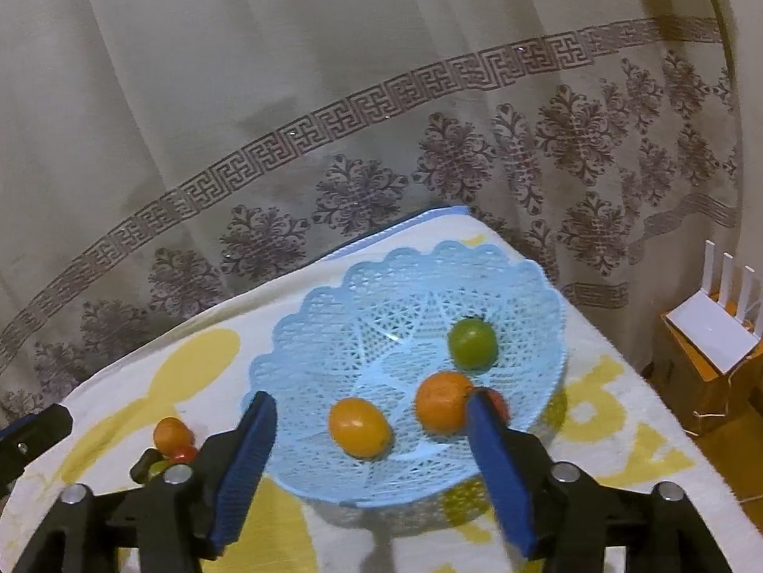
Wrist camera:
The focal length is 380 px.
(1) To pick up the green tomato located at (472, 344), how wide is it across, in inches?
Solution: 1.4 inches
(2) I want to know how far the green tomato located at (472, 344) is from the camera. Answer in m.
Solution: 0.238 meters
